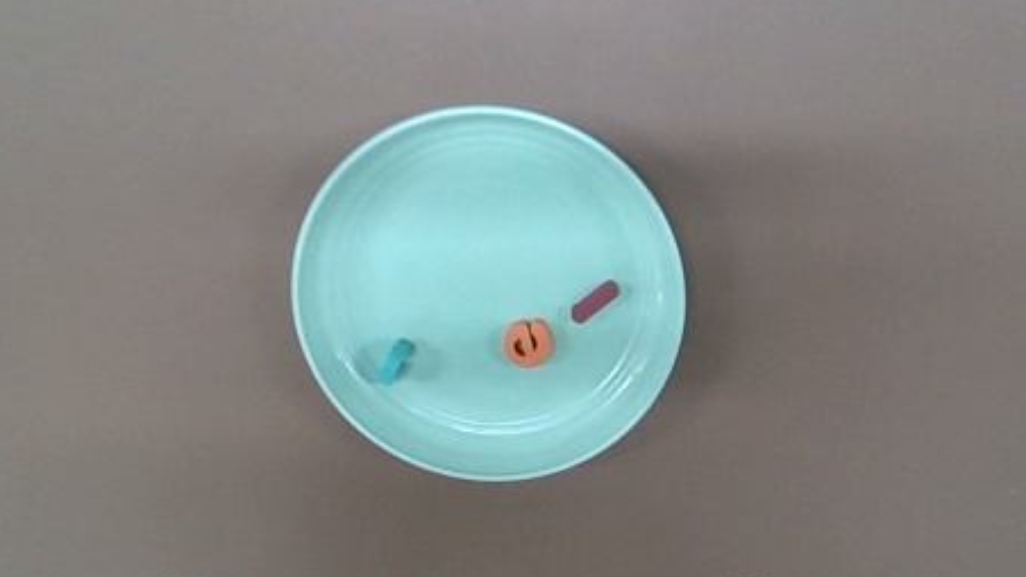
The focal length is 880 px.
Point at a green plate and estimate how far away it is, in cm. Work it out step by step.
Location: (471, 221)
Edges: (293, 294), (684, 294)
Size in the image = 684 - 293 = 391 px
Actual size: about 19.7 cm
Distance from the camera = focal length * actual size / size in the image = 880 * 19.7 / 391 = 44.3 cm
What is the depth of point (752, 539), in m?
0.500
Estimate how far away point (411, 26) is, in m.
0.429
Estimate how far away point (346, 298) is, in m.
0.463
